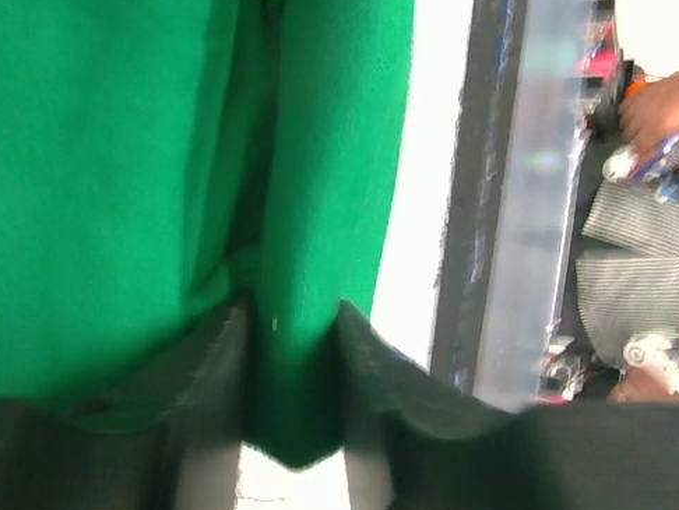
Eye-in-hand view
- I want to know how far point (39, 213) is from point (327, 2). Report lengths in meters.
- Close to 0.077 meters.
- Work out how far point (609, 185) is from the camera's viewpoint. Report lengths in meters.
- That's 0.997 meters.
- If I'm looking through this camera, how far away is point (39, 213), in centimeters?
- The depth is 9.6 centimeters.
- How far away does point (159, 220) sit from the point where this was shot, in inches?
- Roughly 4.7 inches.
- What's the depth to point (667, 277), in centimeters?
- About 97.1 centimeters from the camera.
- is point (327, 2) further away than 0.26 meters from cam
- No
